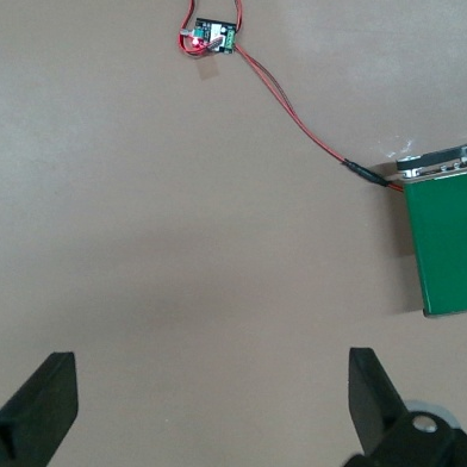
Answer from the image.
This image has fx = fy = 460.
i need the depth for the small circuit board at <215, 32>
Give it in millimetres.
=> 543 millimetres
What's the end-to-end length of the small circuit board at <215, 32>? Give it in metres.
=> 0.050 metres
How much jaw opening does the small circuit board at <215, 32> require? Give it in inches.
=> 1.4 inches
